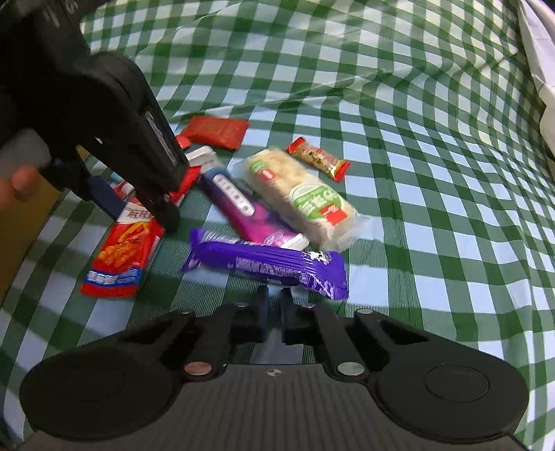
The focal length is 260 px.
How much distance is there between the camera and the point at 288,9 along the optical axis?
0.296 m

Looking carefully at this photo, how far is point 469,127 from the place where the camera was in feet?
1.199

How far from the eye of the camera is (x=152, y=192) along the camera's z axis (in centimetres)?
13.0

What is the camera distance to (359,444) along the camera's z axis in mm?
33

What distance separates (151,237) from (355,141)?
0.254 m

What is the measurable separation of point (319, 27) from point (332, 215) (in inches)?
13.73

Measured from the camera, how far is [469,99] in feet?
1.162

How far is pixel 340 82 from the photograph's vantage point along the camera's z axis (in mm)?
329

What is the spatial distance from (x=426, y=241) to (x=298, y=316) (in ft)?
0.552

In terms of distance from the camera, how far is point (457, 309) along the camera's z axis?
0.162 metres

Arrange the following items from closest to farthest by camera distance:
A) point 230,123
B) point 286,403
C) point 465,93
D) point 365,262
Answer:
point 286,403 < point 365,262 < point 230,123 < point 465,93

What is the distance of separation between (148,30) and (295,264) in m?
0.535

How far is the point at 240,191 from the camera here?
0.217 m

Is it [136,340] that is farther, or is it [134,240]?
[134,240]

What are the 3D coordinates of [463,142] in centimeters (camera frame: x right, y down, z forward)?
(32.9, -15.7, 34.4)

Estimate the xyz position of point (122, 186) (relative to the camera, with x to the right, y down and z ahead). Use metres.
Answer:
(-0.150, -0.044, 0.222)

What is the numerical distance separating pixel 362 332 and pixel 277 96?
1.110 feet

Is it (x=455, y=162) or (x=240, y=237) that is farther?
(x=455, y=162)

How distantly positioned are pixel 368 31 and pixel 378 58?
5.9 centimetres

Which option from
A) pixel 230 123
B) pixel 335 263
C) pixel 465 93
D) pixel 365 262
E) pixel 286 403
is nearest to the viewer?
pixel 286 403

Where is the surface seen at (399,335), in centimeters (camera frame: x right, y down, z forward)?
(4.0, 3.4, 7.2)

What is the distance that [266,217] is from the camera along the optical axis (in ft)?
0.665

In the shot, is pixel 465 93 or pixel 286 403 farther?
pixel 465 93
